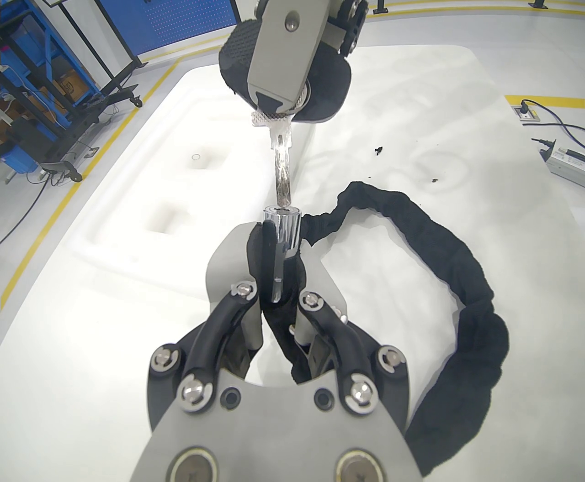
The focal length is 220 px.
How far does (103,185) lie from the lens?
32.9cm

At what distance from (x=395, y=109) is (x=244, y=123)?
21.5 centimetres

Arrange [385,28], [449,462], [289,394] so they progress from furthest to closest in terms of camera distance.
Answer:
[385,28]
[449,462]
[289,394]

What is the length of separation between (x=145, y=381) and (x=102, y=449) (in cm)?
6.0

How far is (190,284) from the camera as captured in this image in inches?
6.62

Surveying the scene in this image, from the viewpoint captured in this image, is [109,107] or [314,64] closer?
[314,64]

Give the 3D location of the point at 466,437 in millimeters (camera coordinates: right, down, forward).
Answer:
(110, 115, 116)

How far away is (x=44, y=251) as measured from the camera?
127.9 cm

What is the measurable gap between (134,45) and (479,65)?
3.89 meters

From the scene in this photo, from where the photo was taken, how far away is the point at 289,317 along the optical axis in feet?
0.36

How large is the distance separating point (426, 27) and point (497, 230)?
103.64 inches

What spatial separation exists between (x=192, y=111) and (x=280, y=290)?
1.105 feet

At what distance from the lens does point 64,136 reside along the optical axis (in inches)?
66.51

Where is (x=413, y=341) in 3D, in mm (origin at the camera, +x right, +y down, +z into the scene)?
(99, 72, 159)

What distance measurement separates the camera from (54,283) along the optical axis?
0.827ft

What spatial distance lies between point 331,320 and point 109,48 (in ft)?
13.21

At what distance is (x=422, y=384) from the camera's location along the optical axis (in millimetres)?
144

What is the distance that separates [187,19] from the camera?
229.9 cm

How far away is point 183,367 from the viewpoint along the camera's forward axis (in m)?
0.07

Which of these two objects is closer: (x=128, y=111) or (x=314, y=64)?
(x=314, y=64)

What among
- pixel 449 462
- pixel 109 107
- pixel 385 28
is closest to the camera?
pixel 449 462

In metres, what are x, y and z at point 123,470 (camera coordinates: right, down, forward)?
(-0.119, 0.171, 0.146)

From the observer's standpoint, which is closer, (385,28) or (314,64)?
(314,64)
